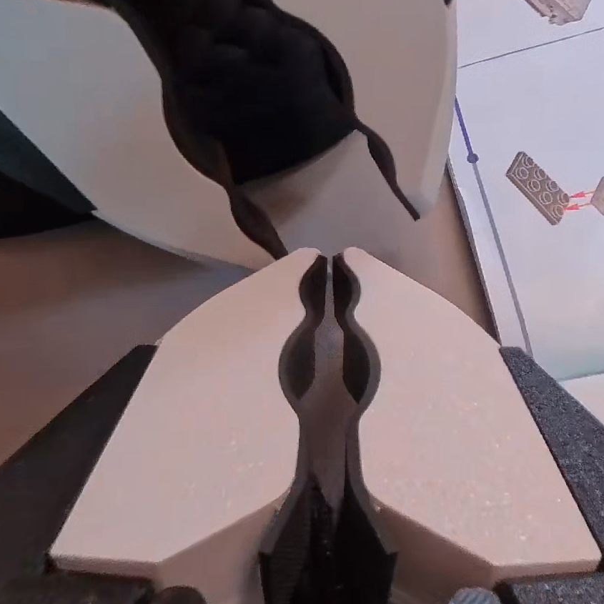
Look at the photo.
between the surface at column 164, row 419 and the surface at column 139, row 296 which is further from camera
Reply in plain English. It's the surface at column 139, row 296.
Estimate depth: the surface at column 412, row 209. Reply in plain English. The camera is 5.5 inches from the surface at column 412, row 209.
Is the surface at column 580, row 444 farther from the camera than the surface at column 380, row 276, or is it the other way around? Reply in plain English. I'd go with the surface at column 380, row 276.
Let me know the depth of the surface at column 307, row 283. Reply in plain English. I'd say 4.5 inches.
Estimate the camera's range to the surface at column 66, row 146. Reply in plain English. Approximately 4.1 inches.
I'm wondering how far the surface at column 580, row 444 is from the surface at column 139, row 296. Reply in plain English. About 5.5 inches, straight-line.
